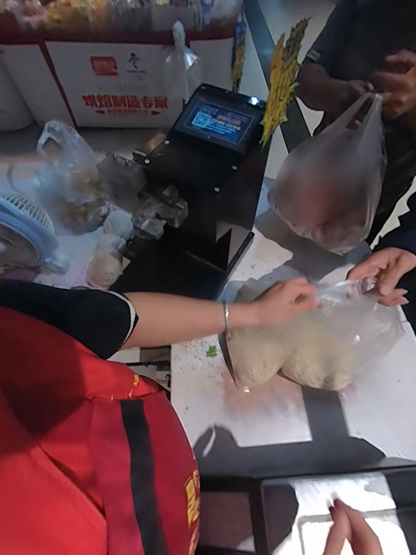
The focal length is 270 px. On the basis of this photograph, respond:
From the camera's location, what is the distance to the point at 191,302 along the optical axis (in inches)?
17.31

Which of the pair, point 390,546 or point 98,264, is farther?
point 98,264

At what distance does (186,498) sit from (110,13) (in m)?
2.20

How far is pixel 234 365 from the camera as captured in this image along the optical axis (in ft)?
2.12

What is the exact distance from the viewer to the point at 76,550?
176 mm

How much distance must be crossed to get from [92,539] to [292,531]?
1.157 ft

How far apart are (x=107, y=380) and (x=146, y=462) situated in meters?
0.09

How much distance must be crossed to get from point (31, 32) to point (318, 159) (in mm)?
2153

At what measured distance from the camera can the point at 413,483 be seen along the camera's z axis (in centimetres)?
42.1

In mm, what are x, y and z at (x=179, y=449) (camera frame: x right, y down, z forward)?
(-36, 213, 335)

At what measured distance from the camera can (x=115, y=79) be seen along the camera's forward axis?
1.93m

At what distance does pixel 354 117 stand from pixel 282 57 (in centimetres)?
24.3

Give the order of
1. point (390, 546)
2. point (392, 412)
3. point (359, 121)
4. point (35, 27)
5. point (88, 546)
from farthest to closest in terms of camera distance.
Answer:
point (35, 27) > point (392, 412) > point (359, 121) > point (390, 546) > point (88, 546)

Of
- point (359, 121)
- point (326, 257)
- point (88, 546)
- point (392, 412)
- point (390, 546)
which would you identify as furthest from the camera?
point (326, 257)

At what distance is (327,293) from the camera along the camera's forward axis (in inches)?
17.00

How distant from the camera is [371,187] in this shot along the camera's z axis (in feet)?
1.96

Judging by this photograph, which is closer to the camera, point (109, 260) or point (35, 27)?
point (109, 260)

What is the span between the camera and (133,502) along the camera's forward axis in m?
0.23

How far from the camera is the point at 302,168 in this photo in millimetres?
649

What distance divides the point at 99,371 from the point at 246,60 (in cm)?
229.9

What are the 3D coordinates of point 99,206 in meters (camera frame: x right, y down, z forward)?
(-0.339, -0.223, 0.845)

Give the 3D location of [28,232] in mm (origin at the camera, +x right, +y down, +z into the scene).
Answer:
(-453, -113, 682)

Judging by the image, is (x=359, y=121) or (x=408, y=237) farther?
(x=359, y=121)
